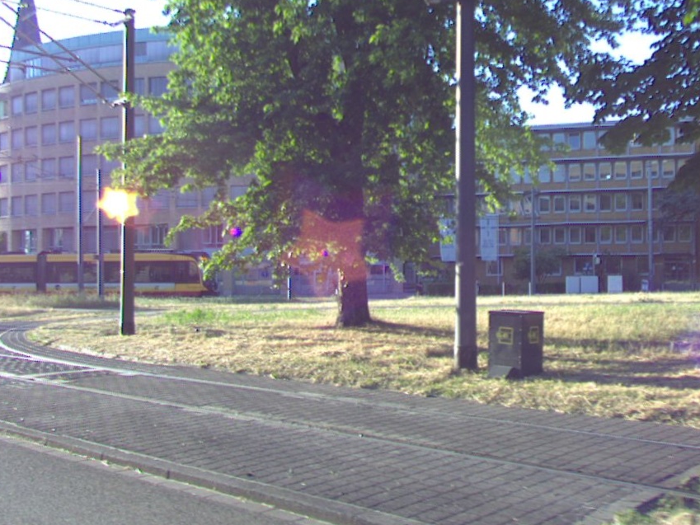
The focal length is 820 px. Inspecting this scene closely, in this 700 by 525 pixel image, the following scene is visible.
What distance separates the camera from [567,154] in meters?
19.2

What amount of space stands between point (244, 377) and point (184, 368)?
156 centimetres

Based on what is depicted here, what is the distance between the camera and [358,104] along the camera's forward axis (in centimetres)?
1492

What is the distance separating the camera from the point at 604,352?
12522 millimetres

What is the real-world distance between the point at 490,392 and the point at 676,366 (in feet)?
9.50

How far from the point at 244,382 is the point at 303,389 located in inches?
46.4

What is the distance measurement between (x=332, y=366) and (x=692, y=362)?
514 cm

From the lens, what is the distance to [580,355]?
484 inches

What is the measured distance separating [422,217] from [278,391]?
6.20 meters

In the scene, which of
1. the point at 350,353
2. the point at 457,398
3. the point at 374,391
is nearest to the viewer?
the point at 457,398

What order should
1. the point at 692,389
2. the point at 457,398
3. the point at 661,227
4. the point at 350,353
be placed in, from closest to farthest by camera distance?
the point at 692,389, the point at 457,398, the point at 350,353, the point at 661,227

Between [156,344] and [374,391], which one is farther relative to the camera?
[156,344]

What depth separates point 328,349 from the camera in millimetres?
13801

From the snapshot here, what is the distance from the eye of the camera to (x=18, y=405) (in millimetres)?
10225

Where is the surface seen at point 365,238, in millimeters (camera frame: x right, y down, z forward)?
(304, -412, 14415)

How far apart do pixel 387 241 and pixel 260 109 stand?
11.1ft

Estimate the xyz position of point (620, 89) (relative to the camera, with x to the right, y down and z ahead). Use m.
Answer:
(4.08, -2.53, 12.10)

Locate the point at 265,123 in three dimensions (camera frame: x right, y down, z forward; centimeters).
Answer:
(-154, -250, 1537)

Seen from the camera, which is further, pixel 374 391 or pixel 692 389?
pixel 374 391

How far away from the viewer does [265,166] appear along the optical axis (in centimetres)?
1781

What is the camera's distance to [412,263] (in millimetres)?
15721

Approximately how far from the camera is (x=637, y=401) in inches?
341

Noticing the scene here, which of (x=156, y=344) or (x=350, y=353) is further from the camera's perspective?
(x=156, y=344)
